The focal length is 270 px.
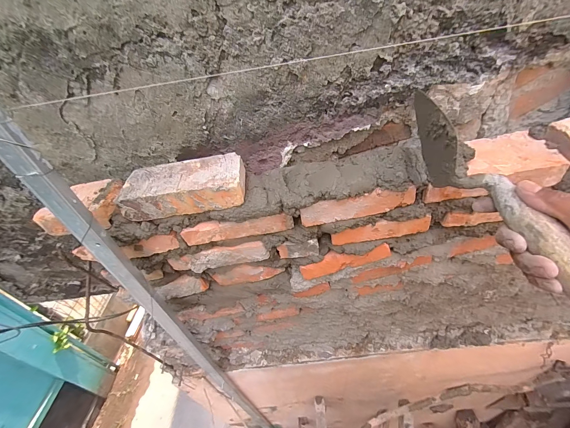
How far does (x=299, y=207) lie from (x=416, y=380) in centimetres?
90.3

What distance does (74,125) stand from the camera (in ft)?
1.466

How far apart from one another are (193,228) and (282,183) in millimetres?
157

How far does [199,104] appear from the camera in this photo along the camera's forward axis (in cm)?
43.5

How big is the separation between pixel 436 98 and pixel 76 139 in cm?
60.6

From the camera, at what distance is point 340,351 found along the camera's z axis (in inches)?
29.29

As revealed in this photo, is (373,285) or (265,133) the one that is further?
(373,285)

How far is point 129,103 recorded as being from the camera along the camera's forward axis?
16.99 inches

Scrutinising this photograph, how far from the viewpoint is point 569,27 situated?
0.369 metres

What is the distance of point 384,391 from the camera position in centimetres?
100.1

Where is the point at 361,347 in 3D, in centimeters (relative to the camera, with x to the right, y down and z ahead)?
(21.4, 37.3, 74.3)

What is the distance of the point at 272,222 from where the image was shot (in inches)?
16.72

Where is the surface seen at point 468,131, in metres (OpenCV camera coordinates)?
(0.325, -0.145, 0.470)

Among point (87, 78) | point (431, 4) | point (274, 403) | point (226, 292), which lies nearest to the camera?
point (431, 4)

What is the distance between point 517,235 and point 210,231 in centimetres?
38.2

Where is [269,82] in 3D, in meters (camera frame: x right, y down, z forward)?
(-0.024, -0.206, 0.414)

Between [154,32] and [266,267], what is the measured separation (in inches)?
16.09

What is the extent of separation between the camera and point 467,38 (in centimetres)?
38.0

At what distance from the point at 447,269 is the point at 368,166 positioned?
0.299 meters

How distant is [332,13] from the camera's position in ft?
1.189

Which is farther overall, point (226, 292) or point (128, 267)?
point (226, 292)

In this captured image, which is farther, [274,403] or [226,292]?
[274,403]

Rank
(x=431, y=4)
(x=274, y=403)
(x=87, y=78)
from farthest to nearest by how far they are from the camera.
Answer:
(x=274, y=403), (x=87, y=78), (x=431, y=4)
